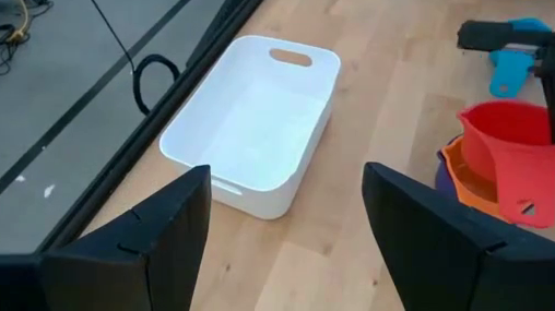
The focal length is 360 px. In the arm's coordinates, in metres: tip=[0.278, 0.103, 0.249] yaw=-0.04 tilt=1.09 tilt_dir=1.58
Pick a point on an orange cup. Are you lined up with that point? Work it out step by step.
Orange cup: at (468, 178)
Spot straight below the gripper: below the picture
Gap right in the picture ≈ 0.154 m
Gap up in the picture ≈ 0.109 m
Picture right, in the arm's axes = (cos(yaw), sin(yaw)) = (cos(-0.04), sin(-0.04)) = (0.999, -0.040)
Picture up, in the arm's axes = (-sin(yaw), cos(yaw)) = (0.040, 0.999)
Move = gap right × picture right + gap up × picture up = 0.154 × (0.999, -0.040) + 0.109 × (0.040, 0.999) = (0.158, 0.103) m
Target = tip + move = (0.278, 0.103) + (0.158, 0.103) = (0.436, 0.206) m
Distance to move = √(0.158² + 0.103²) = 0.189 m
Lined up (within 0.02 m)? 0.189 ≥ 0.02, so no
